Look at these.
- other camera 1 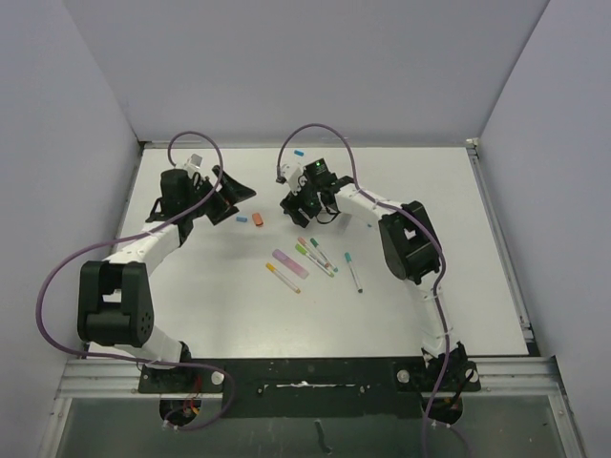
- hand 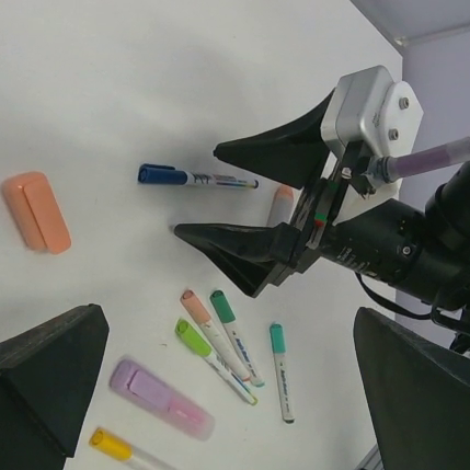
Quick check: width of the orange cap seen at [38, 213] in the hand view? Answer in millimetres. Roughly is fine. 24
